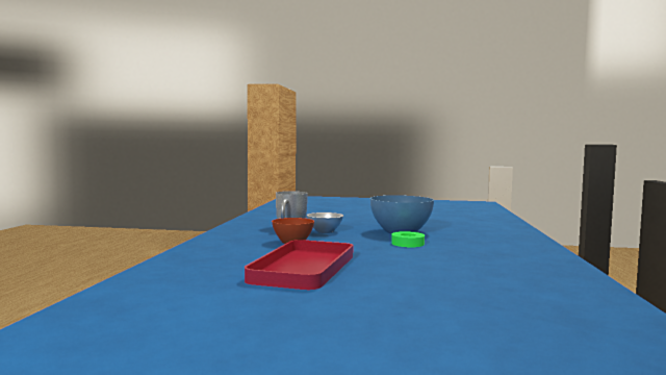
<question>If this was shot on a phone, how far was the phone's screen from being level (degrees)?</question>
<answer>85</answer>
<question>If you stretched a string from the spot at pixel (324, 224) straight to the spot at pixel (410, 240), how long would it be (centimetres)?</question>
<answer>21.2</answer>
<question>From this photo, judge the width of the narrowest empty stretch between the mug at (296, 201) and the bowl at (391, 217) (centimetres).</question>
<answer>15.0</answer>
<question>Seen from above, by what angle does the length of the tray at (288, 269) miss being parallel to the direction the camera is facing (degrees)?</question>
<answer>15</answer>
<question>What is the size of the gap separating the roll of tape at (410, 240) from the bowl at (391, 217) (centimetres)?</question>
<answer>4.0</answer>
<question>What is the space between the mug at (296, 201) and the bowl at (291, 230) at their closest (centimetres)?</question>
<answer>6.5</answer>
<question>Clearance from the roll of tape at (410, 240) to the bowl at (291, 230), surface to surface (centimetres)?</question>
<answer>16.1</answer>
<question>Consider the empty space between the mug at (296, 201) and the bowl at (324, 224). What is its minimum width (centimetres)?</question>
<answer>2.0</answer>
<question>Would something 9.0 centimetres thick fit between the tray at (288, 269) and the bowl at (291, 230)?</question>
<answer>No.</answer>
